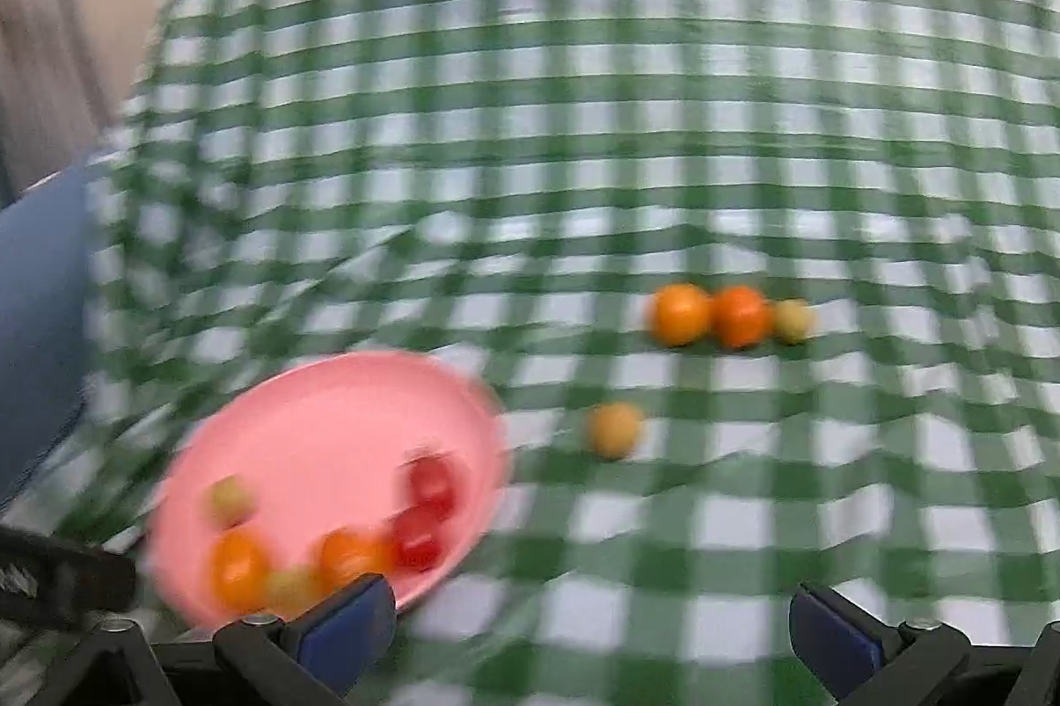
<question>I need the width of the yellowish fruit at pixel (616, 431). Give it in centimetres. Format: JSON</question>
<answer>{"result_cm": 2.9}</answer>
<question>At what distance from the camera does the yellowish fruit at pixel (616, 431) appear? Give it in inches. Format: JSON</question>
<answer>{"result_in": 13.1}</answer>
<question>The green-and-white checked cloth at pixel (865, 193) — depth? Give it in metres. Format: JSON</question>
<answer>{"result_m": 0.488}</answer>
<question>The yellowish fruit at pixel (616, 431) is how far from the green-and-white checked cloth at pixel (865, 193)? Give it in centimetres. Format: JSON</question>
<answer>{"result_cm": 32.8}</answer>
